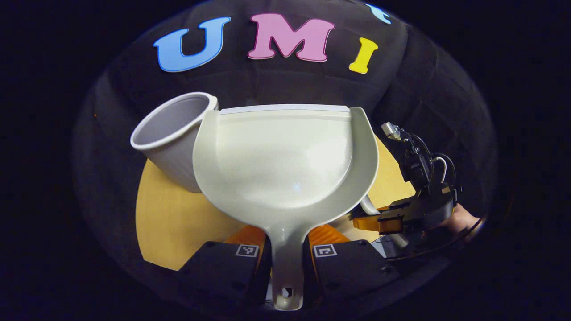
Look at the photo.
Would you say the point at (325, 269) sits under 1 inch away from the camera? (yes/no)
no

